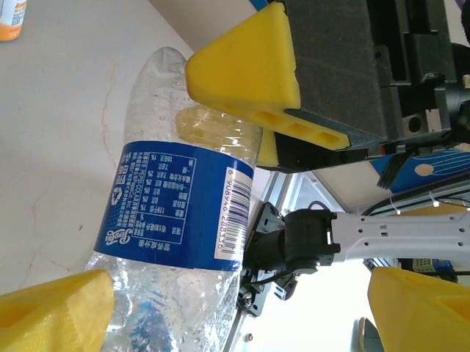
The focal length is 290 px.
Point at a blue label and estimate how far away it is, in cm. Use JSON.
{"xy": [177, 212], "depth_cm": 9.4}
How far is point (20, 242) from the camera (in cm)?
28.7
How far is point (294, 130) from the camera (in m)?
0.11
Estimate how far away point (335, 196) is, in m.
0.76
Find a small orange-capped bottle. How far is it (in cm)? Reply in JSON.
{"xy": [13, 25], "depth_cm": 32.4}
